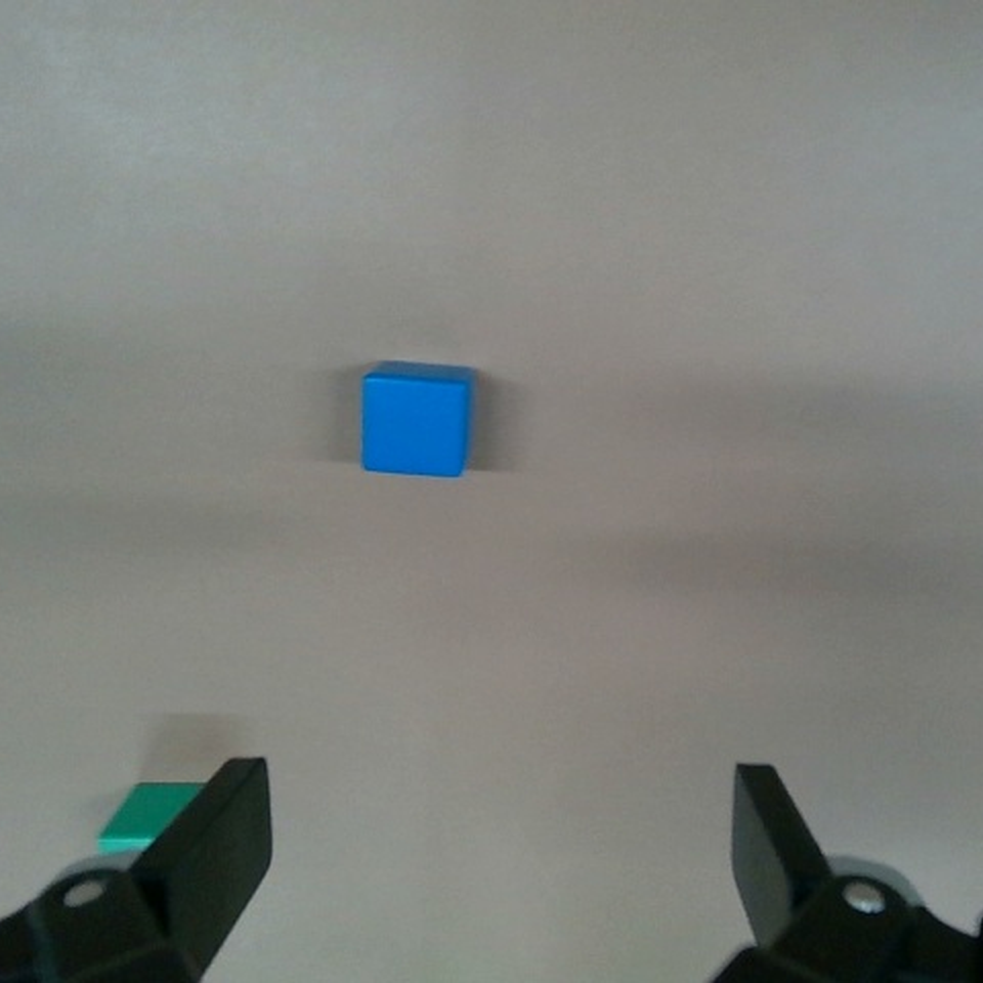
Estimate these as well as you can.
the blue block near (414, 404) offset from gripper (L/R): 6 cm to the left
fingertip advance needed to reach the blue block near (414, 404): 24 cm
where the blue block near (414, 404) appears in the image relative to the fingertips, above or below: above
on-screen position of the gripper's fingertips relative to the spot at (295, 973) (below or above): above
